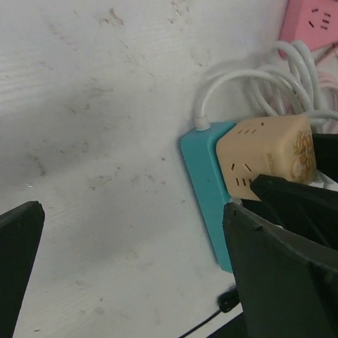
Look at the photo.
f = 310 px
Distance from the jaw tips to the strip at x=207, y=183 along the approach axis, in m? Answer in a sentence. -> The fingertips would draw even with the strip at x=207, y=183 after a forward move of 0.089 m.
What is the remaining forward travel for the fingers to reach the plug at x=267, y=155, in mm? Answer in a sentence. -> Measured along the approach axis, the fingertips are short of the plug at x=267, y=155 by 70 mm.
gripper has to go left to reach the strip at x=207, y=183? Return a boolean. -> false
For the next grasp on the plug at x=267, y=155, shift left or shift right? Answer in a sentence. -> To grasp the plug at x=267, y=155, the jaws have to slide right.
